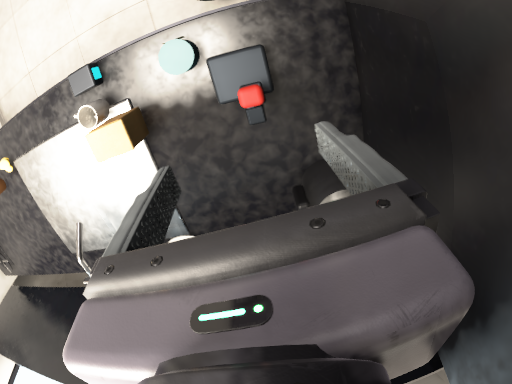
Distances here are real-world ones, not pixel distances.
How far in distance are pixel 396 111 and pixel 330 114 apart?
262 mm

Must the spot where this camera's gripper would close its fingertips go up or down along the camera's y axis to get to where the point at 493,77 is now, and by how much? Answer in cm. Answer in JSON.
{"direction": "up", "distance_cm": 12.3}

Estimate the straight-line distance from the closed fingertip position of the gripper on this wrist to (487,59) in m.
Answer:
0.343

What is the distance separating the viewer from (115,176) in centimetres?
83.2

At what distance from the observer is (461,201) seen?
13.26 inches

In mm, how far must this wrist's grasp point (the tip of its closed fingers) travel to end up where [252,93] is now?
224

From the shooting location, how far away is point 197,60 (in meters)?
0.633

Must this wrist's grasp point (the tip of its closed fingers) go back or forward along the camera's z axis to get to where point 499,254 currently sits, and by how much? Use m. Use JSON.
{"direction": "forward", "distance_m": 0.059}

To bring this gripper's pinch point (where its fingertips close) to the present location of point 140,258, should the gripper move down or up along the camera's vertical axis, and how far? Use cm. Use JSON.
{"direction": "down", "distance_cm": 4.7}

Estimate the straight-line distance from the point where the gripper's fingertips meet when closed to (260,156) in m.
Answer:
0.649

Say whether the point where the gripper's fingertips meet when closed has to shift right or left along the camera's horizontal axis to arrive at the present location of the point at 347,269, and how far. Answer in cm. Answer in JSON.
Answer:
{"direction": "right", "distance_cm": 2.9}

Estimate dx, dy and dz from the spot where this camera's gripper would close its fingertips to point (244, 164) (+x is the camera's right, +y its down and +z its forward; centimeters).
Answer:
(-3.0, -6.7, 65.6)

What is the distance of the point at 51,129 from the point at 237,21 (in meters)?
0.785

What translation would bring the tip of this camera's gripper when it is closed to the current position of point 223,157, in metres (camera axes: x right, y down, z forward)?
(-0.099, -0.089, 0.640)

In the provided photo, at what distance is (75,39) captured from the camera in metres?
1.239

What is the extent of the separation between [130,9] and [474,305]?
6.720ft

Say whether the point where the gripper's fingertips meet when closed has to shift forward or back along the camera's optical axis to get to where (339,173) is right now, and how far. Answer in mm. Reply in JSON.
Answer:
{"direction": "back", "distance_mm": 39}

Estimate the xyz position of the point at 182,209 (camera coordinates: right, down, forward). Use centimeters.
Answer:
(-28.1, 6.7, 93.5)

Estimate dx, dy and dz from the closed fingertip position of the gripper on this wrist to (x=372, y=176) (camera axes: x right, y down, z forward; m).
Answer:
(0.058, 0.018, -0.084)

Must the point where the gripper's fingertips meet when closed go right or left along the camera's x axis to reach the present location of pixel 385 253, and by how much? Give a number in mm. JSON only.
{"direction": "right", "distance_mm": 38}
